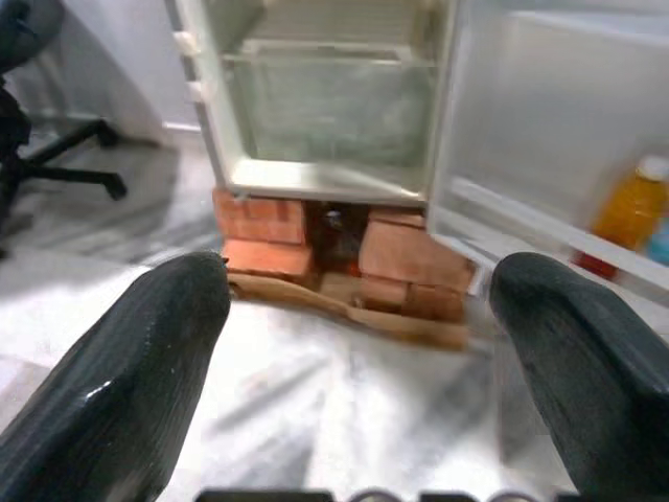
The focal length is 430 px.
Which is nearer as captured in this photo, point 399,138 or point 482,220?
point 482,220

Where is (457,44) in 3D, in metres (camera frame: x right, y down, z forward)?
(0.137, -0.236, 0.485)

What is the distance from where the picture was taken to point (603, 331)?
0.215ft

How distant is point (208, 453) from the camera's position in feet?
2.432

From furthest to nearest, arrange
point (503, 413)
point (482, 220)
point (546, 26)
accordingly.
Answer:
point (503, 413)
point (482, 220)
point (546, 26)

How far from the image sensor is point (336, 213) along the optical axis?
1102 millimetres

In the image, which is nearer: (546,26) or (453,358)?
(546,26)

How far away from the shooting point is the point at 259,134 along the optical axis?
0.868 m

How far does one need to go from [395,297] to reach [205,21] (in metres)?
0.590

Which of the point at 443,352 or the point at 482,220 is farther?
the point at 443,352

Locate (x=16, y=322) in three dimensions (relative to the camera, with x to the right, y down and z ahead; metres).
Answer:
(-0.704, 0.157, 0.929)

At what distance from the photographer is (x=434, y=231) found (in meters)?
0.677

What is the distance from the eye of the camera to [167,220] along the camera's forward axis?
1.152 m

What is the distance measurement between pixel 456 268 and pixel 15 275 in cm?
102.5

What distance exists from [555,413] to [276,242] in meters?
0.924

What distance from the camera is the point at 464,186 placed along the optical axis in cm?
58.8

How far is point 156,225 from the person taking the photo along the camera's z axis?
1139 mm

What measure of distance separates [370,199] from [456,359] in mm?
362

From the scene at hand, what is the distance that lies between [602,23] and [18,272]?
1.234 m

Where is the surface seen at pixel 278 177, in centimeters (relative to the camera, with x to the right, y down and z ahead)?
(-12.0, -15.0, 86.8)

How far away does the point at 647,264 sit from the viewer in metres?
0.480

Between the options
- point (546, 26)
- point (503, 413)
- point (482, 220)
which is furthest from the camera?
point (503, 413)

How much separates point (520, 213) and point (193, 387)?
543mm
